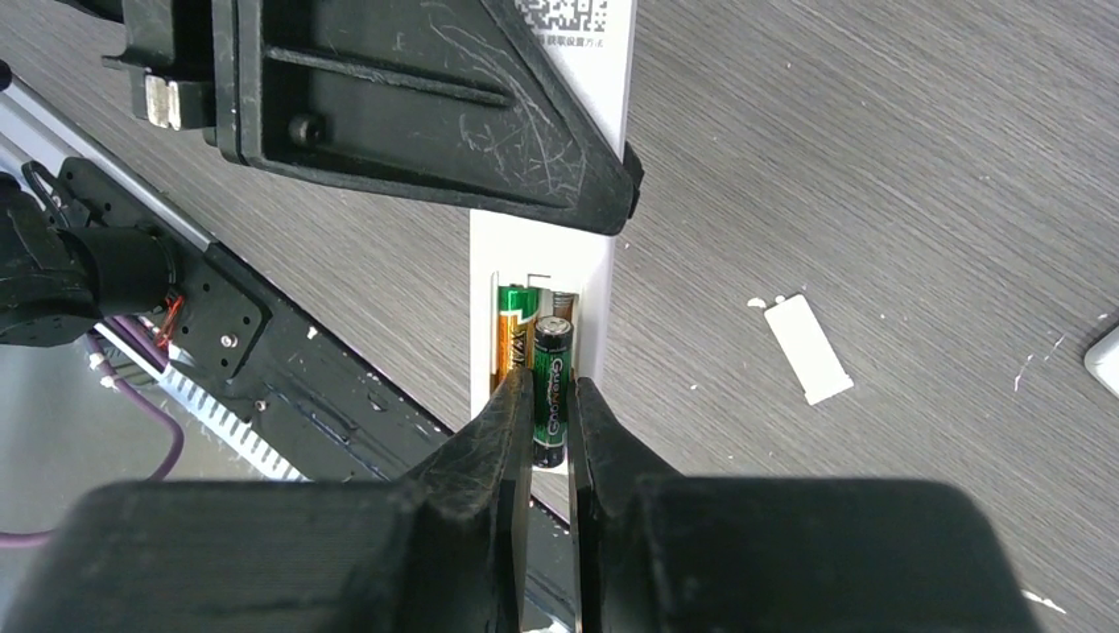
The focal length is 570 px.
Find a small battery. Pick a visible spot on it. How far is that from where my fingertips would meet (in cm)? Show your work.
Where the fingertips would meet: pixel (550, 383), depth ≈ 14.9 cm
Small battery: pixel (553, 339), depth ≈ 13.7 cm
Ahead = object depth − fingertip depth = 13.7 − 14.9 = -1.2 cm
Right of the fingertips ≈ 0.1 cm
Down from the fingertips ≈ -1.2 cm
Total distance = √(ahead² + right² + down²) = √((-1.2)² + 0.1² + (-1.2)²) = 1.7 cm
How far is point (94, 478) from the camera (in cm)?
47.9
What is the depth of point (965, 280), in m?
0.306
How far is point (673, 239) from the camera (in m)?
0.338
